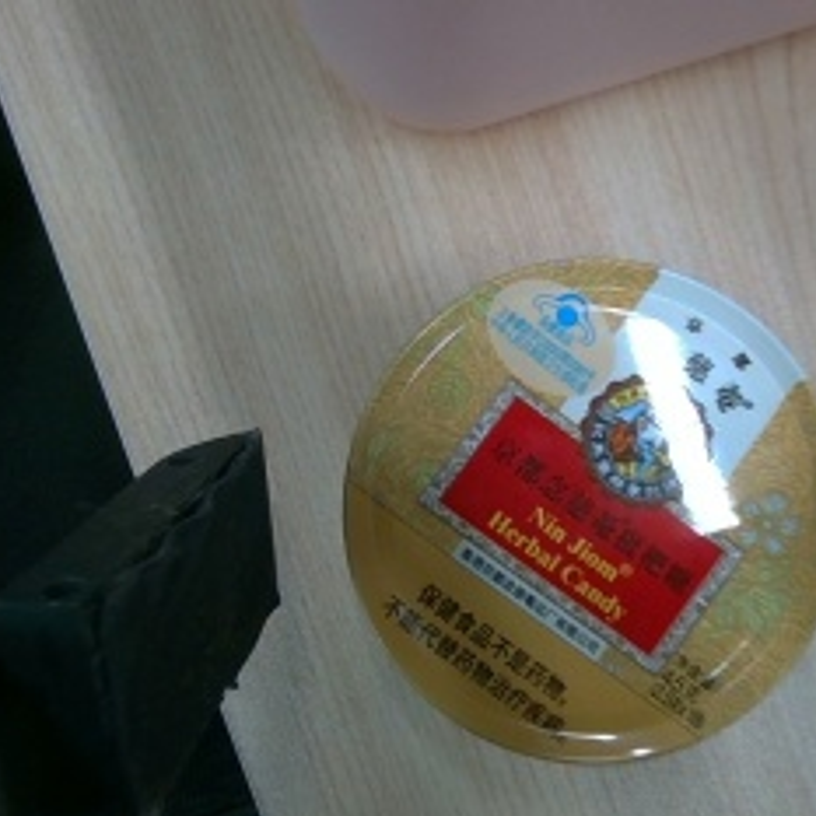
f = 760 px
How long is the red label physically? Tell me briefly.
Best guess, 3.6 cm.
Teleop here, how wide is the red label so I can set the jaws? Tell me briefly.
I'd estimate 1.5 cm.
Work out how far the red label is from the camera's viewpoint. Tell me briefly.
The camera is 10.5 cm from the red label.
